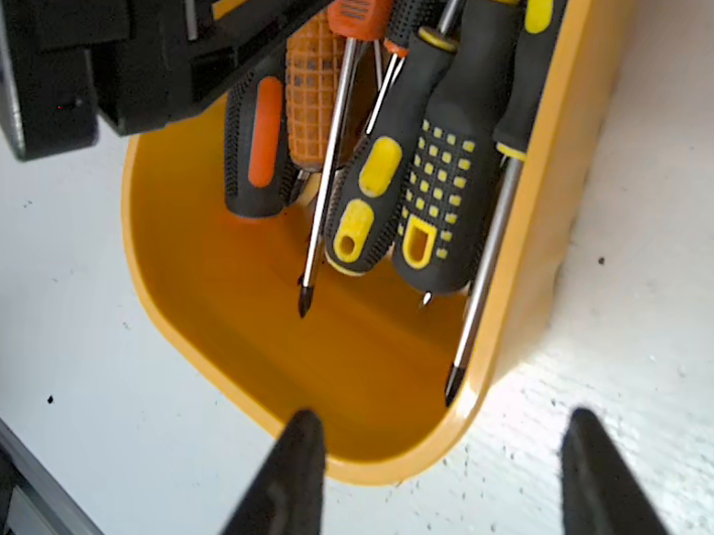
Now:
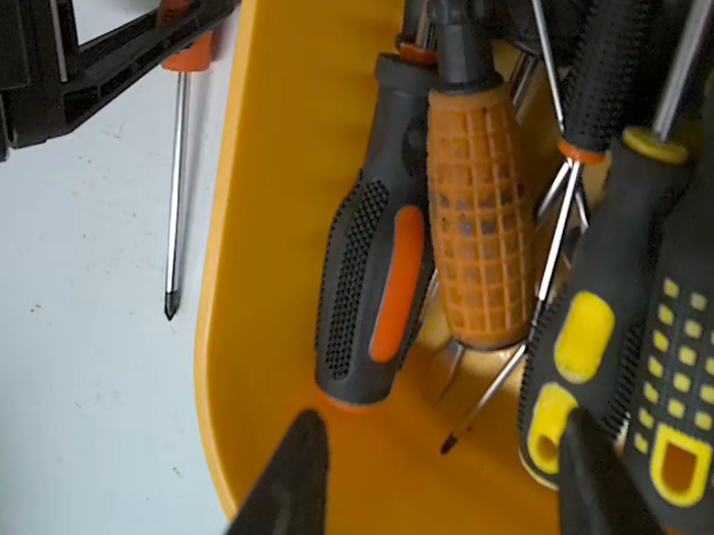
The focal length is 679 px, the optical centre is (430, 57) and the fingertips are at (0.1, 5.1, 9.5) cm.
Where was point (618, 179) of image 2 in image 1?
[413, 61]
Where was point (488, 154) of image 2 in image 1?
[318, 33]
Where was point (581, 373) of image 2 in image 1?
[376, 191]
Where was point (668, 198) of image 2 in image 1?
[440, 73]
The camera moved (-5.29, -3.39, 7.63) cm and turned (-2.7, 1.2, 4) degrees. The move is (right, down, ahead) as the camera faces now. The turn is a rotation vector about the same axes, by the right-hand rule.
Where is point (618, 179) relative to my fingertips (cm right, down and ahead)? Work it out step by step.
Same point in image 1: (413, 61)
Lens distortion: small
Without the rotation = (413, 61) rotated by (2.7, -1.2, -4) degrees = (398, 31)
Shift in x = 398 - 618 = -220 px
Pixels from centre = 398 - 430 = -32 px
Depth = (focal length × move right - pixels from centre × move ahead) / shift = (679 × (-5.29) - (-32) × 7.63) / (-220) = (-3591.91 - (-244.16)) / (-220) = -3347.75 / (-220) = 15.2 cm
Right of the camera = (x - centre x) × depth / focal length = (618 - 430) × 15.2 / 679 = 4.2 cm
Down from the camera = (y - centre y) × depth / focal length = (179 - 57) × 15.2 / 679 = 2.7 cm
Offset = (right, down, depth) - fingertips = (4.2, 2.7, 15.2) - (0.1, 5.1, 9.5) = (4.1, -2.4, 5.7) cm
Would closing now pinch that exact spot? no
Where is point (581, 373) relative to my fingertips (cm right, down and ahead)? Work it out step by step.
Same point in image 1: (376, 191)
Lens distortion: small
Without the rotation = (376, 191) rotated by (2.7, -1.2, -4) degrees = (370, 162)
Shift in x = 370 - 581 = -211 px
Pixels from centre = 370 - 430 = -60 px
Depth = (focal length × move right - pixels from centre × move ahead) / shift = (679 × (-5.29) - (-60) × 7.63) / (-211) = (-3591.91 - (-457.8)) / (-211) = -3134.11 / (-211) = 14.9 cm
Right of the camera ≈ 3.3 cm
Down from the camera ≈ 6.4 cm
Offset = (right, down, depth) - fingertips = (3.3, 6.4, 14.9) - (0.1, 5.1, 9.5) = (3.2, 1.3, 5.4) cm
Would closing now pinch that exact spot? no
